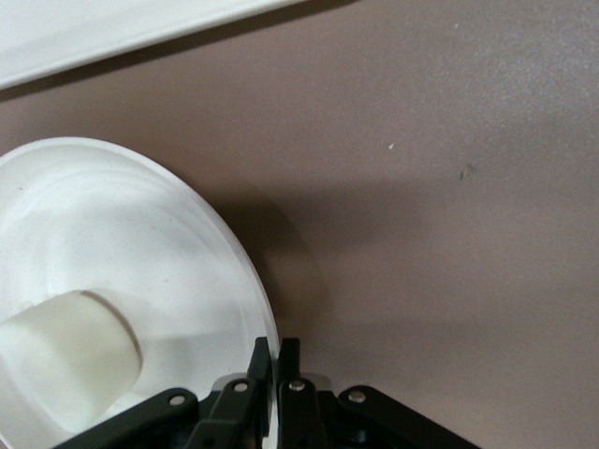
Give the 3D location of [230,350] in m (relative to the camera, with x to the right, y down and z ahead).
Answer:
(-0.035, 0.061, 0.177)

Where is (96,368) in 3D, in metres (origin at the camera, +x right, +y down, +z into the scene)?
(-0.103, 0.071, 0.180)

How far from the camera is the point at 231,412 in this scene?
103 millimetres

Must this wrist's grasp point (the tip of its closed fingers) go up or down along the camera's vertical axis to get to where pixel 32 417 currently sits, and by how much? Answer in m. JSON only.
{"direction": "down", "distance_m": 0.055}

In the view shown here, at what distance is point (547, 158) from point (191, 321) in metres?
0.171

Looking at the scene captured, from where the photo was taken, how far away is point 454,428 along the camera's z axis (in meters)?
0.160

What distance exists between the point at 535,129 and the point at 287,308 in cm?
12.3

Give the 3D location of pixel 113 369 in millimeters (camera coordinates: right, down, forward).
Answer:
(-98, 75, 188)

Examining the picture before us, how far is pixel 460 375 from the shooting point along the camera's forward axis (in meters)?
0.154

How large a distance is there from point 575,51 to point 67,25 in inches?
8.17

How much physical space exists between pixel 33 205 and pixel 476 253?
0.727ft

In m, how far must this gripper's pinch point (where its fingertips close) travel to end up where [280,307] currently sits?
0.022

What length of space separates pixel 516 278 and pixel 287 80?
4.75 inches

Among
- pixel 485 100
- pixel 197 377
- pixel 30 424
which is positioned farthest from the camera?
pixel 30 424

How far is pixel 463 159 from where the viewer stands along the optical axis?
13.7 centimetres

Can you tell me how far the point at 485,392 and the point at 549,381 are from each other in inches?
0.98

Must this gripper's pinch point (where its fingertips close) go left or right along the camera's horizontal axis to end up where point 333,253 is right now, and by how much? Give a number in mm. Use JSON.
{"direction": "right", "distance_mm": 25}

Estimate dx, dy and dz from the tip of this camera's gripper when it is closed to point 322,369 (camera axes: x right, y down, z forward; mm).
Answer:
(21, 8, 7)

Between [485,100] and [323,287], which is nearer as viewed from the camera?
[485,100]

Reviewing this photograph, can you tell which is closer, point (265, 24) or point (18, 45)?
point (265, 24)

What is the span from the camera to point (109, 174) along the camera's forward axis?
0.584ft

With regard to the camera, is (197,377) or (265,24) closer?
(265,24)

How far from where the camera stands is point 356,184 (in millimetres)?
150

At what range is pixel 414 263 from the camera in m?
0.150

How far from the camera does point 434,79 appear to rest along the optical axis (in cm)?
13.4

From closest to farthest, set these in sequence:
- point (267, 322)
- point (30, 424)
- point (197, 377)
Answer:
1. point (267, 322)
2. point (197, 377)
3. point (30, 424)

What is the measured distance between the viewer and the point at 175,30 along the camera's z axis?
15.1cm
